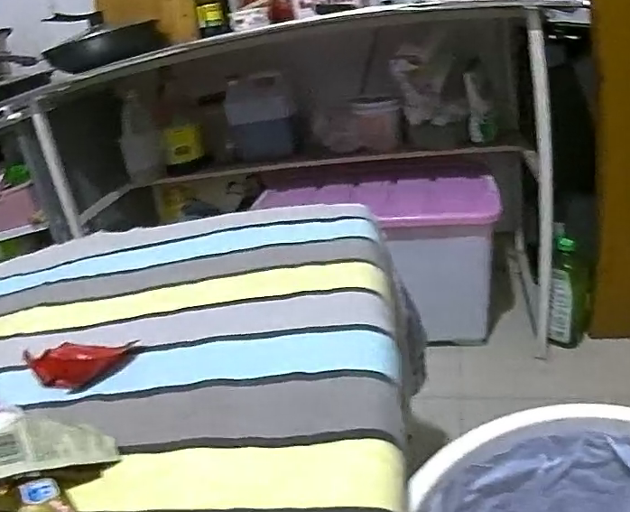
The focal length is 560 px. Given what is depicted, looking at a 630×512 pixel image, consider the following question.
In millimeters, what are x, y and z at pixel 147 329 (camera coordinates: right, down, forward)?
(-127, 53, 407)

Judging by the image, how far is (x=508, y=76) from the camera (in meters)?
1.257

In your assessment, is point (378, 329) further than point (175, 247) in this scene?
No

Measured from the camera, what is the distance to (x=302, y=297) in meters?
0.408

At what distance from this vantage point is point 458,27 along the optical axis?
1.170 metres

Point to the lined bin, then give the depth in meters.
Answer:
(612,498), 0.310 meters

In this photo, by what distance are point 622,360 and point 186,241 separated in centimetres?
96.5

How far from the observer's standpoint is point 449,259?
43.02 inches

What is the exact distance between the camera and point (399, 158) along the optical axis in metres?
1.331

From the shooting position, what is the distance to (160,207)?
60.30 inches

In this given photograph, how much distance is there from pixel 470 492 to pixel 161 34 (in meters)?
1.303

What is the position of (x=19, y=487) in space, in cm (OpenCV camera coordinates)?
(-15.3, 11.3, 23.9)

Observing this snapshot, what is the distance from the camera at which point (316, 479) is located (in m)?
0.243

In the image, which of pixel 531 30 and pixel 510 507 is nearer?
pixel 510 507

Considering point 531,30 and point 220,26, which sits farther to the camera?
point 220,26

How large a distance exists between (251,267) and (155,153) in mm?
1024

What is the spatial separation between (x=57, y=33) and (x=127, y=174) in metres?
0.531

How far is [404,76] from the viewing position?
113.4 cm
